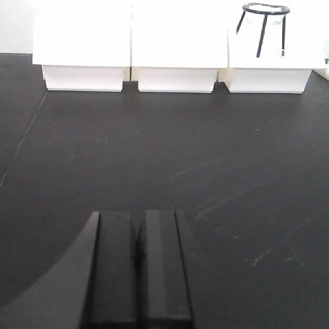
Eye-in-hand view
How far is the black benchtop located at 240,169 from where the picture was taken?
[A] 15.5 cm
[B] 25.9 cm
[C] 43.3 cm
[C] 43.3 cm
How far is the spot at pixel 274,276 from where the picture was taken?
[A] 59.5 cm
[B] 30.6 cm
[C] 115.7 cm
[B] 30.6 cm
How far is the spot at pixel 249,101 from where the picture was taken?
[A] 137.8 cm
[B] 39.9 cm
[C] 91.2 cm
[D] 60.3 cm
[D] 60.3 cm
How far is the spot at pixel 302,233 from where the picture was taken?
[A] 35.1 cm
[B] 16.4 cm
[A] 35.1 cm
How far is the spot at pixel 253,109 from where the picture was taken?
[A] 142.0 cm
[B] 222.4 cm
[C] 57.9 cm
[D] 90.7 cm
[C] 57.9 cm
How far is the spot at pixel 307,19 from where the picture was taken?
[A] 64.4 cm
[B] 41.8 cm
[A] 64.4 cm
